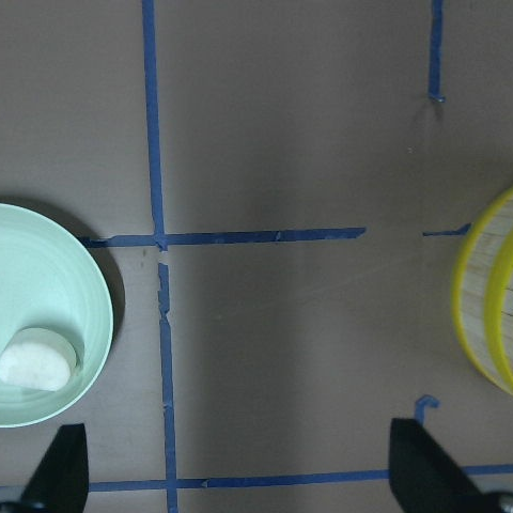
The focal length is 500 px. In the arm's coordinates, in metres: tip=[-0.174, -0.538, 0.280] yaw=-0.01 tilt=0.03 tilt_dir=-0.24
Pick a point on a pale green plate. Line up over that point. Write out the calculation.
Pale green plate: pixel (6, 271)
Spot straight below the gripper: (203, 283)
Gap right in the image ≈ -0.176 m
Gap up in the image ≈ 0.014 m
Image right, in the arm's axes = (cos(yaw), sin(yaw)) = (cos(-0.01), sin(-0.01)) = (1.000, -0.010)
Image up, in the arm's axes = (-sin(yaw), cos(yaw)) = (0.010, 1.000)
Move = gap right · image right + gap up · image up = -0.176 · (1.000, -0.010) + 0.014 · (0.010, 1.000) = (-0.176, 0.016) m
Target = tip + move = (-0.174, -0.538) + (-0.176, 0.016) = (-0.350, -0.522) m
Length of the move = √((-0.176)² + 0.016²) = 0.177 m
Lined up to begin with (within 0.02 m)? 0.177 ≥ 0.02, so no
